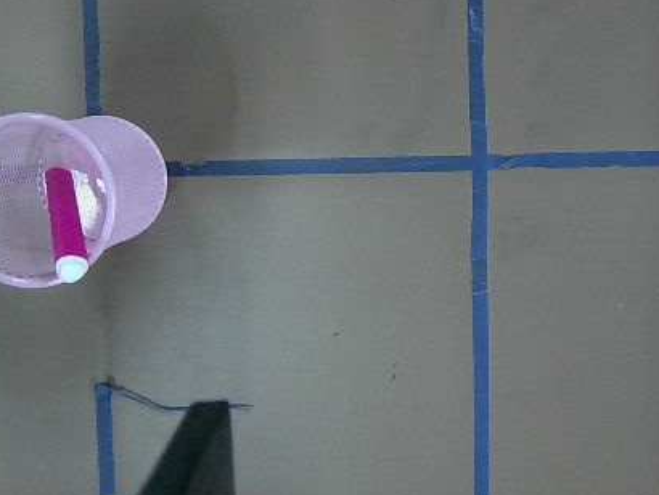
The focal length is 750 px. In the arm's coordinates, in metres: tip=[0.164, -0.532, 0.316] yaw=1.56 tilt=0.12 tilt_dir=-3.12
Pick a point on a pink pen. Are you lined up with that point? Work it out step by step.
Pink pen: pixel (65, 220)
Where the gripper would land: (421, 238)
Offset right in the picture ≈ -0.191 m
Offset up in the picture ≈ 0.022 m
Picture right, in the arm's axes = (cos(yaw), sin(yaw)) = (cos(1.56), sin(1.56)) = (0.011, 1.000)
Picture up, in the arm's axes = (-sin(yaw), cos(yaw)) = (-1.000, 0.011)
Move = offset right * picture right + offset up * picture up = -0.191 * (0.011, 1.000) + 0.022 * (-1.000, 0.011) = (-0.024, -0.191) m
Goal = tip + move = (0.164, -0.532) + (-0.024, -0.191) = (0.140, -0.723) m
Length of the move = sqrt((-0.024)^2 + (-0.191)^2) = 0.193 m
Lined up (within 0.02 m)? 0.193 >= 0.02, so no
